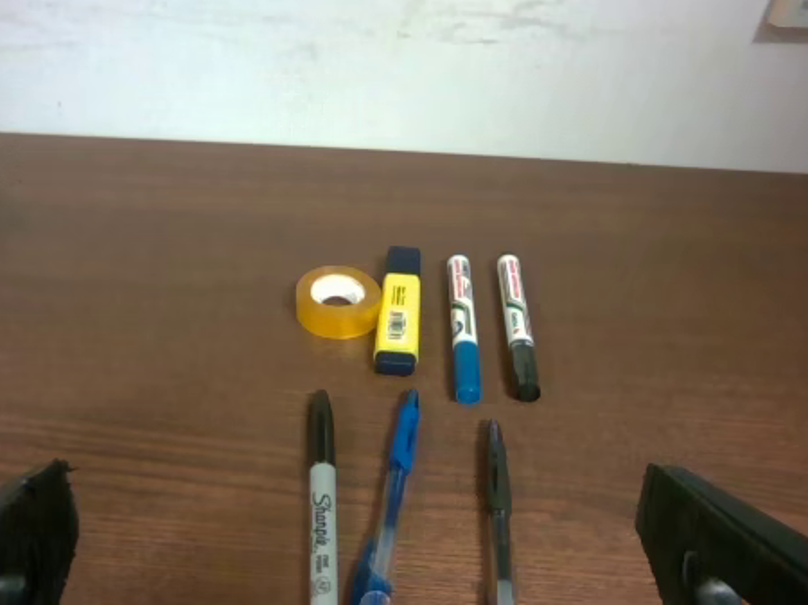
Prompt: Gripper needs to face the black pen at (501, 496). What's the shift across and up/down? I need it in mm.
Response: 65 mm to the right and 136 mm down

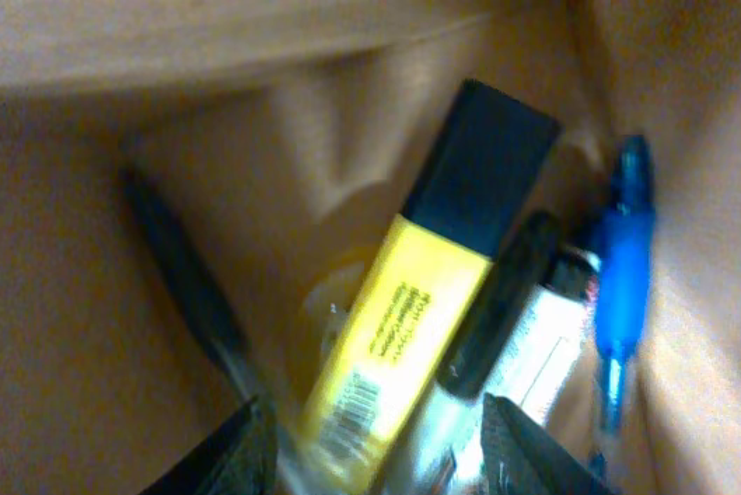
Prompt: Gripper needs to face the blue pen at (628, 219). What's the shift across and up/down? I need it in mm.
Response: 59 mm to the right and 32 mm up

